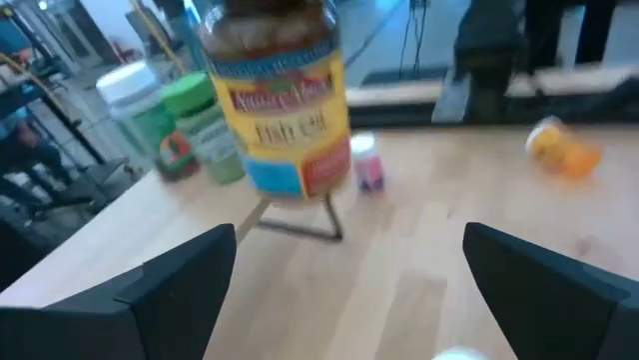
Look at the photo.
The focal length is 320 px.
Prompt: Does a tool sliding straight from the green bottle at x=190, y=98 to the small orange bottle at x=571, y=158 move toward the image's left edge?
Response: no

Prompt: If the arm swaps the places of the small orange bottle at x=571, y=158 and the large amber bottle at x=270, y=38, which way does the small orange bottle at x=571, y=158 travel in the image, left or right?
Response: left

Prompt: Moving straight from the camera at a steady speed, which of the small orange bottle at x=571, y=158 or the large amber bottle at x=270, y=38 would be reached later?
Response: the small orange bottle

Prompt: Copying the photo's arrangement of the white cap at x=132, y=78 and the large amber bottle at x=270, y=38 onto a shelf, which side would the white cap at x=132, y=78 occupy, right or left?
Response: left

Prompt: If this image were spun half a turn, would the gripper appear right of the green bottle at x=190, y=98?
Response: no

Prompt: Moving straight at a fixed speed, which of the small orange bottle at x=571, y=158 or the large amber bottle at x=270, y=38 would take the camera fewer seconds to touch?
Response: the large amber bottle

